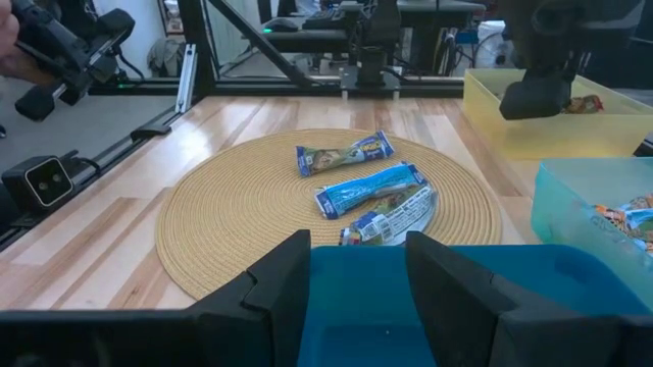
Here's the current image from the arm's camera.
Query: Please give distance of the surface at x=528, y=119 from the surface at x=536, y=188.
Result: around 15.3 centimeters
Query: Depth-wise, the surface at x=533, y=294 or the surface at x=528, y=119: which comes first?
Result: the surface at x=533, y=294
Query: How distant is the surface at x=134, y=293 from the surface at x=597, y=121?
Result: around 55.1 centimeters
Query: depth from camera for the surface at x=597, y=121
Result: around 41.9 centimeters
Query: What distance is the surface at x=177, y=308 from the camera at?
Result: around 24.7 centimeters
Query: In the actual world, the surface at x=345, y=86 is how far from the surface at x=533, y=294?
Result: around 67.8 centimeters
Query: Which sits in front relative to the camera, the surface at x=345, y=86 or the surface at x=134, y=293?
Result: the surface at x=134, y=293
